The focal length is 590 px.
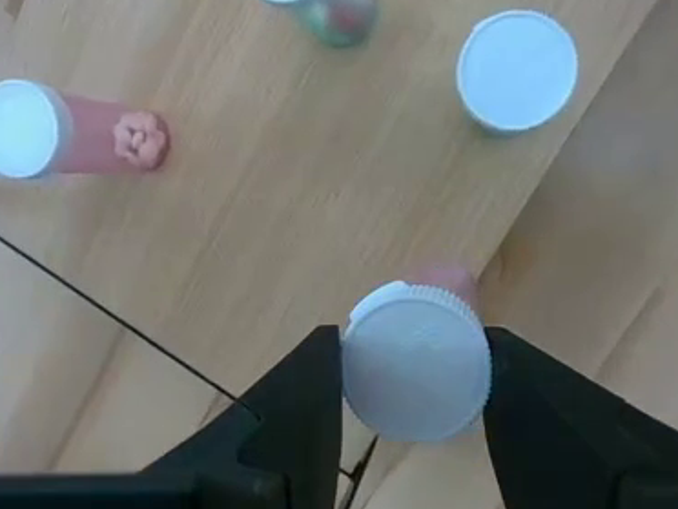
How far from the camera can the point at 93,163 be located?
18.5 centimetres

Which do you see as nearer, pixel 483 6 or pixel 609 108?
pixel 483 6

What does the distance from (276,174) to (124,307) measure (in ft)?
0.26

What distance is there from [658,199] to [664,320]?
4.7cm

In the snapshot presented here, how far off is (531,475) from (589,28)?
0.492 feet

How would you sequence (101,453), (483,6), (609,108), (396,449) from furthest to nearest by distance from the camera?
(101,453), (396,449), (609,108), (483,6)

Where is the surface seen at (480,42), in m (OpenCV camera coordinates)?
(0.032, -0.047, 0.130)

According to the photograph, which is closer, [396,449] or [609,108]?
[609,108]

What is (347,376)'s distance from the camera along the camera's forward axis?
10.0 centimetres

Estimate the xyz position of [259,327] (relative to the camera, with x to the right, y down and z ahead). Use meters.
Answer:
(-0.029, 0.027, 0.218)

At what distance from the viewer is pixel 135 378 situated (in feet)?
0.94

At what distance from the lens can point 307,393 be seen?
0.08 m

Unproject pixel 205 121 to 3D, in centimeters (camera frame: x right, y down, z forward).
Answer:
(-4.8, -4.8, 21.2)

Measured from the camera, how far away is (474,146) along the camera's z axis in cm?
19.2

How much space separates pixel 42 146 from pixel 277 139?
0.08 metres

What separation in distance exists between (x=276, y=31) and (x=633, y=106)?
0.14 meters

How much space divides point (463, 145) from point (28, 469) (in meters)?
0.27

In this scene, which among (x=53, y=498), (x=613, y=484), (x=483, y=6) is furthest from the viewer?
(x=483, y=6)

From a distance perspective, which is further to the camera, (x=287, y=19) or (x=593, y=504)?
(x=287, y=19)

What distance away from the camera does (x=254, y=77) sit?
20.6cm

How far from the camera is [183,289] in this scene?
0.731 ft

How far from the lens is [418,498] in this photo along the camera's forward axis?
261 mm

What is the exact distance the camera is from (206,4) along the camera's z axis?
206 mm
